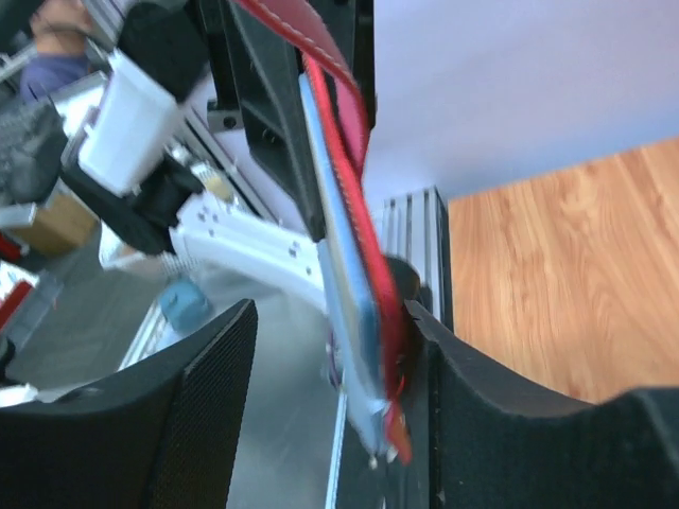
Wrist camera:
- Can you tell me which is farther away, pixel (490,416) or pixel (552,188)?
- pixel (552,188)
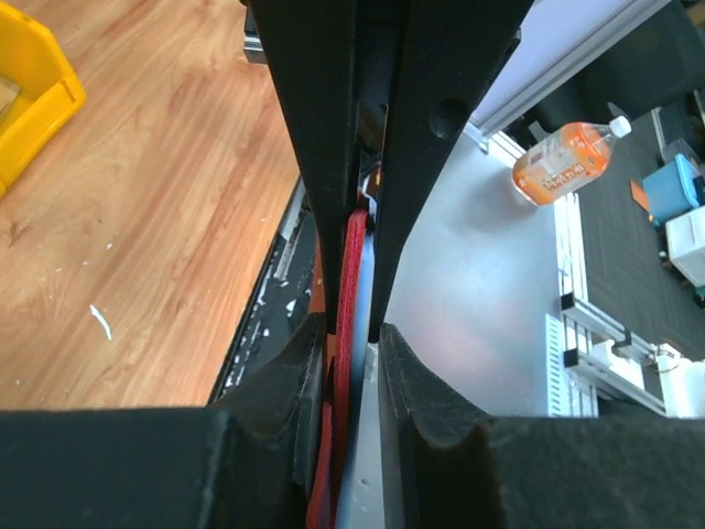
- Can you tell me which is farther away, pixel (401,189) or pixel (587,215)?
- pixel (587,215)
